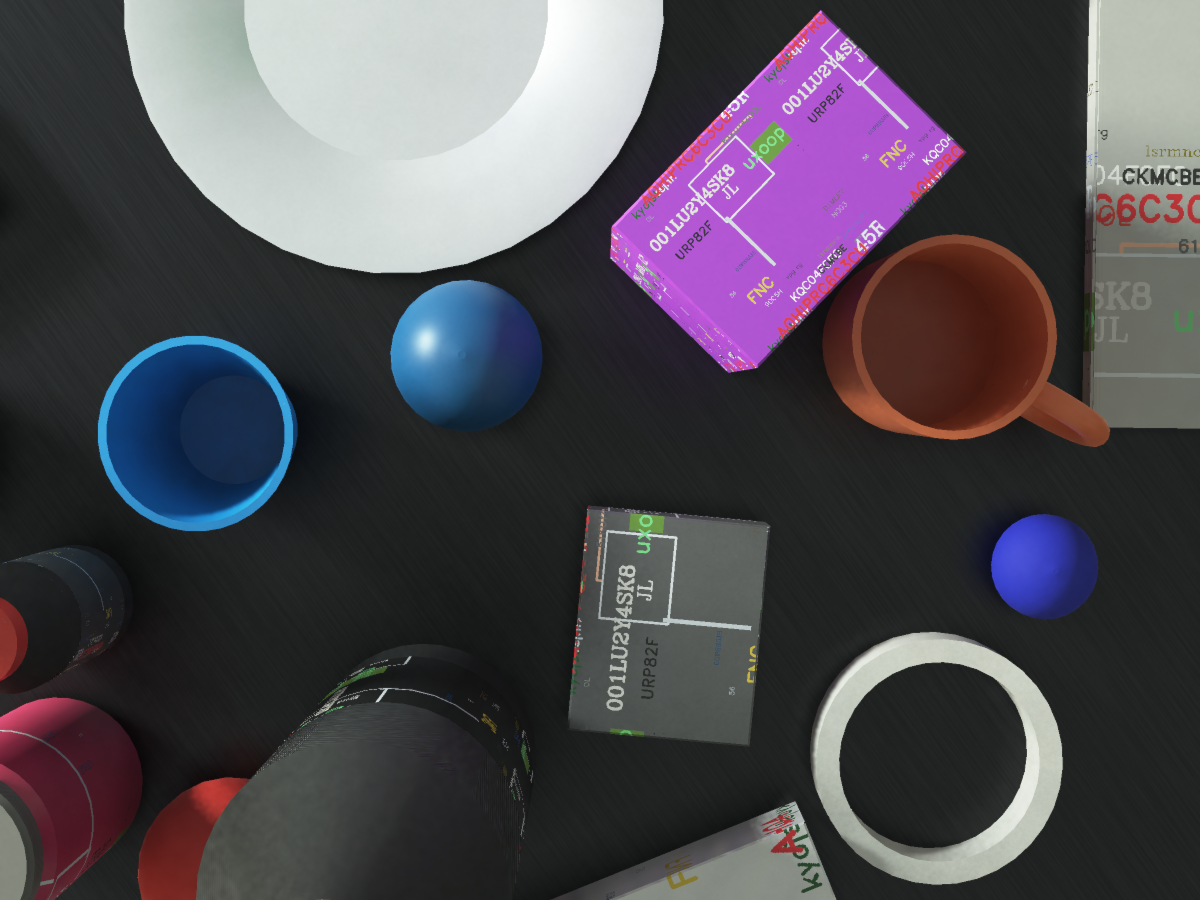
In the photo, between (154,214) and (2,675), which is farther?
(154,214)

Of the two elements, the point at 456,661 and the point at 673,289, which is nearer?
the point at 673,289

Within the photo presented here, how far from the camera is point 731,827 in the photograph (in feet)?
2.701

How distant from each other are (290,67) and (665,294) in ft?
0.621

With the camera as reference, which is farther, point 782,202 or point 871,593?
point 871,593

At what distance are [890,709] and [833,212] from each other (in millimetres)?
242

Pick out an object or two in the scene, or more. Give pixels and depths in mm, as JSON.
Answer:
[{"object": "ball", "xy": [466, 355], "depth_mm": 763}, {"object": "cup", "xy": [196, 433], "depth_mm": 817}]

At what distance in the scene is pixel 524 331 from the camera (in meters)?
0.776

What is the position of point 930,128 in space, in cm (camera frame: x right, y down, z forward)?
(10.3, -10.1, 66.1)

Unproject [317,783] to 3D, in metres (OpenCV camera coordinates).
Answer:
(-0.077, 0.091, 0.576)

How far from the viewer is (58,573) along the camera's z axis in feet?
2.443

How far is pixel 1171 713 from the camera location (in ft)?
2.702

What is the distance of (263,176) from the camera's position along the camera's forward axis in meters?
0.807

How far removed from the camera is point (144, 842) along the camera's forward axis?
0.785 metres

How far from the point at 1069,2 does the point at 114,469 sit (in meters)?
0.402

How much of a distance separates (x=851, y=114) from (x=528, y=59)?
0.191m

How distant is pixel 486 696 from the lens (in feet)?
2.470

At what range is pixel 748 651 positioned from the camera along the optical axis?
79.5cm
